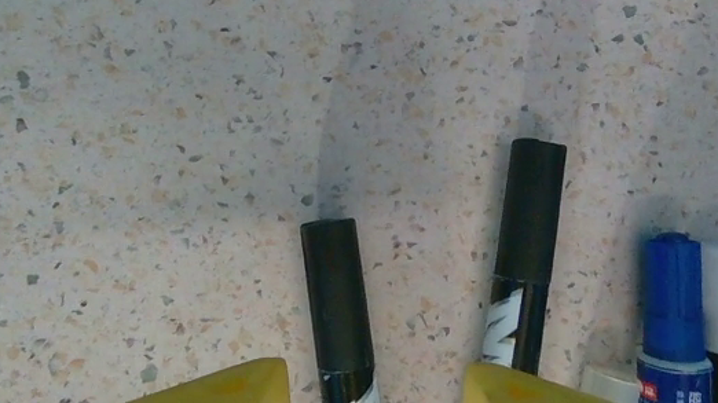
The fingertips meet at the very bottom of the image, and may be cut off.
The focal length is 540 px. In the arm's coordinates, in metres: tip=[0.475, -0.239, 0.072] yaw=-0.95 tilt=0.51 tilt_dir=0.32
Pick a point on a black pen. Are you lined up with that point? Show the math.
Black pen: at (340, 374)
Where the gripper would land: (347, 331)
Error right in the image ≈ -0.002 m
Error up in the image ≈ -0.011 m
Image right, in the arm's axes = (cos(yaw), sin(yaw)) = (cos(-0.95), sin(-0.95)) = (0.582, -0.813)
Image up, in the arm's axes = (-sin(yaw), cos(yaw)) = (0.813, 0.582)
Move = error right * image right + error up * image up = -0.002 * (0.582, -0.813) + (-0.011) * (0.813, 0.582) = (-0.010, -0.005) m
Goal = tip + move = (0.475, -0.239) + (-0.010, -0.005) = (0.465, -0.244) m
Distance to move = sqrt((-0.010)^2 + (-0.005)^2) = 0.011 m
Lined up (within 0.02 m)? 0.011 < 0.02, so yes
